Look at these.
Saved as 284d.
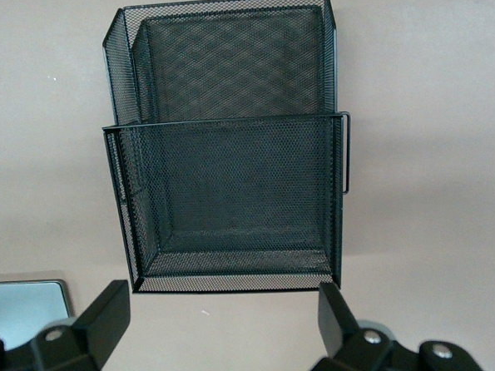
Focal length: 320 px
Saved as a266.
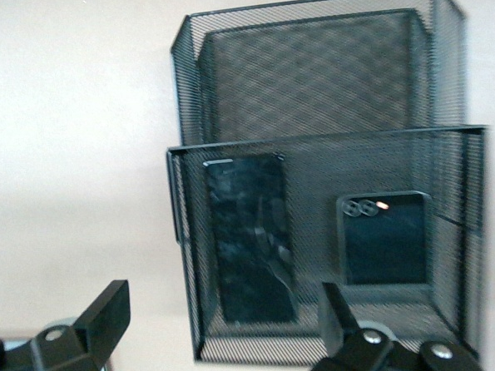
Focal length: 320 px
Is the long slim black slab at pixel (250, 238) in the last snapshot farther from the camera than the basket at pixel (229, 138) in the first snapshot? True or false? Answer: false
